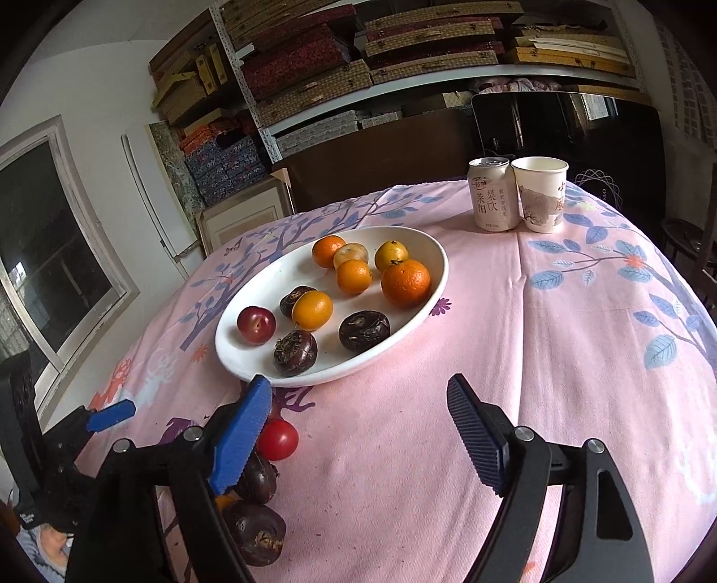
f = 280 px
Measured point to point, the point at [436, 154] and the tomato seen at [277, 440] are 1122 millimeters apart.
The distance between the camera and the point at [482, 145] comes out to 839 millimeters.
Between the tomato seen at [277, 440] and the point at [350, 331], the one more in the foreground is the tomato seen at [277, 440].
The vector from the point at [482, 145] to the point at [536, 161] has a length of 742 millimeters.
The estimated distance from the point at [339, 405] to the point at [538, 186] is 306 millimeters.
